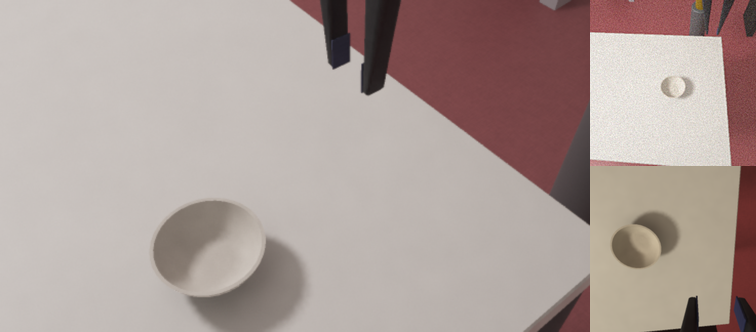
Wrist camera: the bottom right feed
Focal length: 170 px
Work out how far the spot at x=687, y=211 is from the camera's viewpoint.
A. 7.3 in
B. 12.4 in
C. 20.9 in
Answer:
B. 12.4 in
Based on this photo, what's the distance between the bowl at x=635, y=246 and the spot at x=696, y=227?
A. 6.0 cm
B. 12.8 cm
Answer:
B. 12.8 cm
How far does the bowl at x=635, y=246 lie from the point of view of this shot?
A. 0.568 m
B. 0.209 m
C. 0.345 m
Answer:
C. 0.345 m
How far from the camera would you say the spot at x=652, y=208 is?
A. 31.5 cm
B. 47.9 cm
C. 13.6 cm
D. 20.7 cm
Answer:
A. 31.5 cm
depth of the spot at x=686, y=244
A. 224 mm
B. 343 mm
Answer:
B. 343 mm
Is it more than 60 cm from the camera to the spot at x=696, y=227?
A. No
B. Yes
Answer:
A. No
